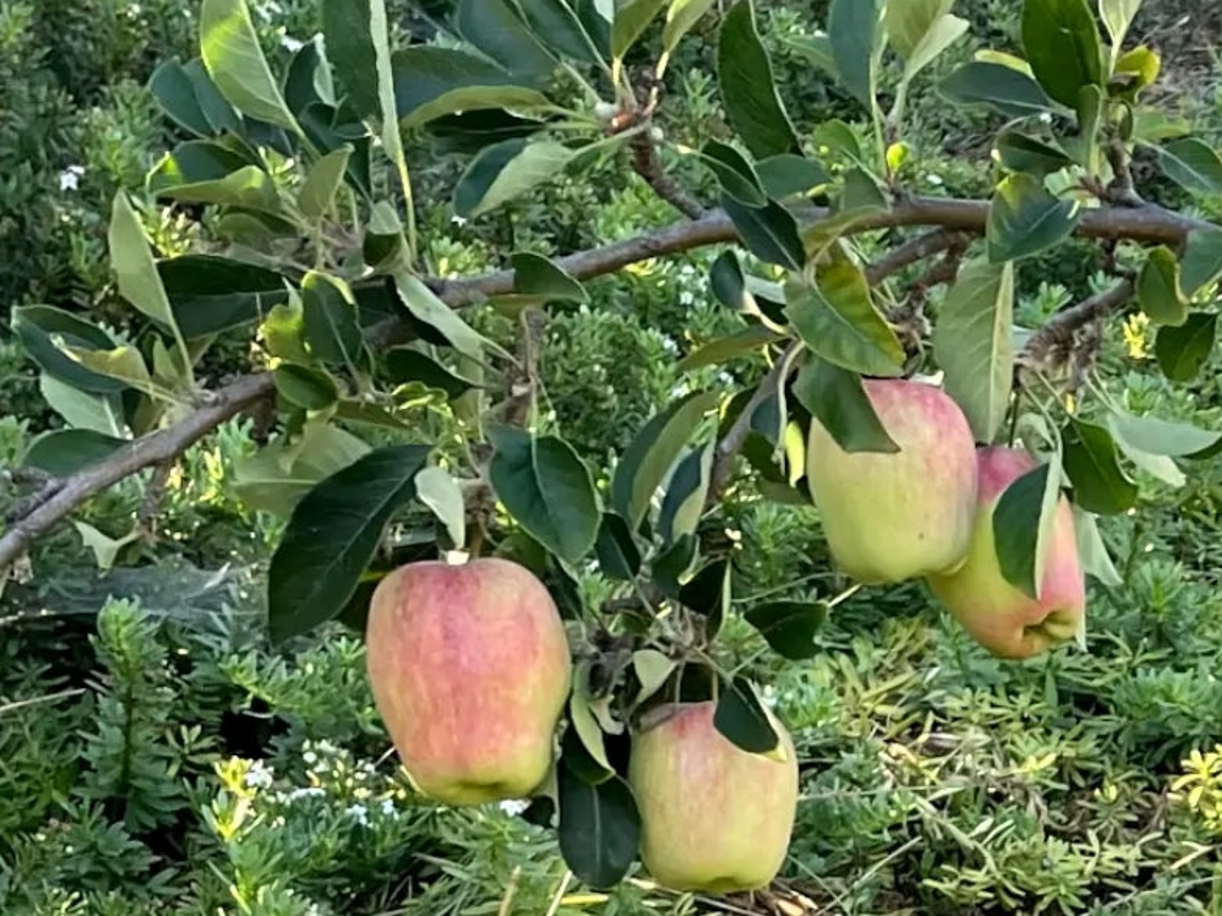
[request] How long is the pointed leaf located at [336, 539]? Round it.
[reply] around 8 cm
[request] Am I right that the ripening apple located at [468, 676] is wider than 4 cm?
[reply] yep
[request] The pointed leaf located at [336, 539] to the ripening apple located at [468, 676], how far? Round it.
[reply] around 7 cm
